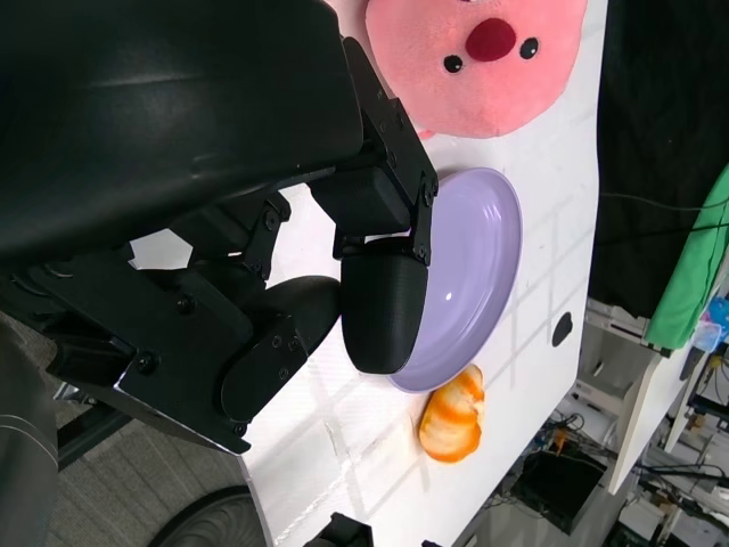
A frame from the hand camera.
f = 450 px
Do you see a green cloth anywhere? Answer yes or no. Yes
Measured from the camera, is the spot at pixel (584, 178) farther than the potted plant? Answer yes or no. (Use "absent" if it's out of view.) absent
